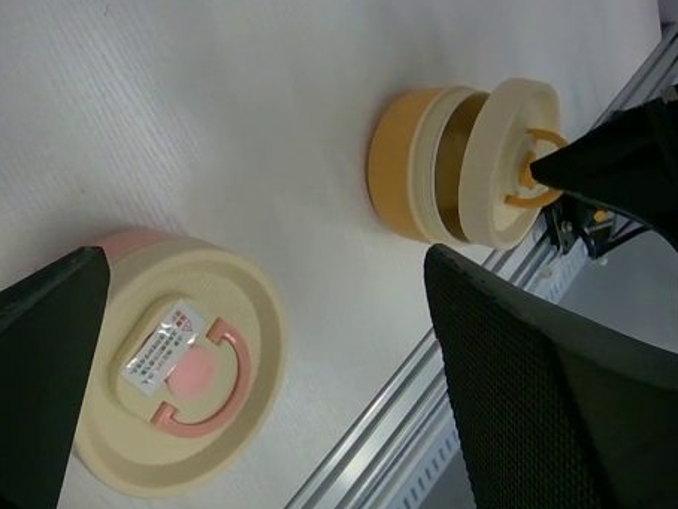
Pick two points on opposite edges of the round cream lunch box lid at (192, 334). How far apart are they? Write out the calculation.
Real span ≈ 11.4 cm
Opposite edges: (159, 496), (211, 246)
Span in pixels = √((211 - 159)² + (496 - 246)²) = 255 px
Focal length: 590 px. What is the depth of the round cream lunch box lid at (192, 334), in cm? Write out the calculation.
Depth = focal length × real span / span in pixels = 590 × 11.4 / 255 = 26.4 cm
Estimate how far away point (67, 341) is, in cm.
12.1
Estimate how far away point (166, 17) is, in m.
0.309
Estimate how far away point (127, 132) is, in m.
0.303
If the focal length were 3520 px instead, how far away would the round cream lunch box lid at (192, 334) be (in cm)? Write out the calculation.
Depth = focal length × real span / span in pixels = 3520 × 11.4 / 255 = 157.4 cm
